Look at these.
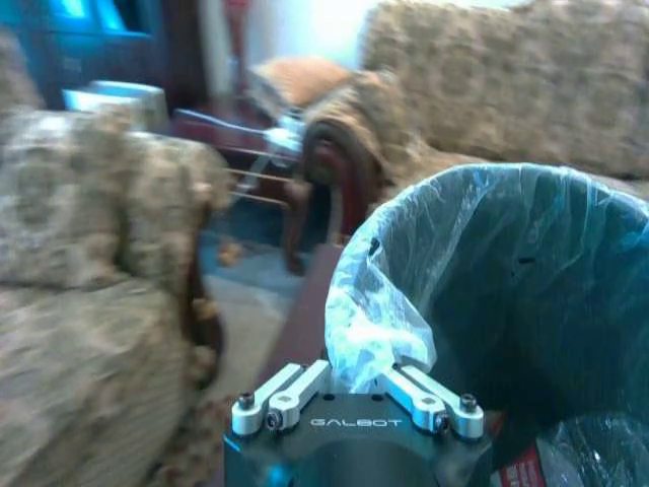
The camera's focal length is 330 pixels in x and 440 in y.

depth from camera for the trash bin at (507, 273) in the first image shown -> Depth: 0.30 m.
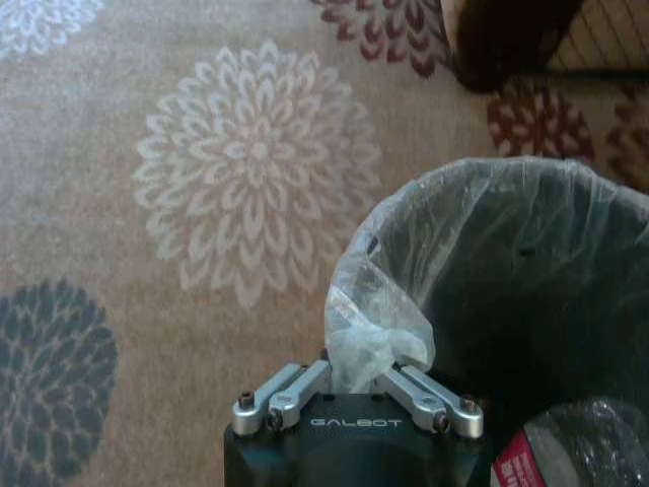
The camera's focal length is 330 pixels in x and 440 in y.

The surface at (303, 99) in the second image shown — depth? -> It's roughly 0.70 m from the lens.
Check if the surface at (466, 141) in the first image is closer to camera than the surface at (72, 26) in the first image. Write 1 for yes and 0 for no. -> 1
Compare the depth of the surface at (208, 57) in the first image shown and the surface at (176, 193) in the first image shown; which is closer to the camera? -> The surface at (176, 193) in the first image shown.
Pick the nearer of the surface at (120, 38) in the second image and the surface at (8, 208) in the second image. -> Going with the surface at (8, 208) in the second image.
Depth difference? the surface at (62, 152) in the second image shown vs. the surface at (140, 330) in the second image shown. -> 0.11 m.
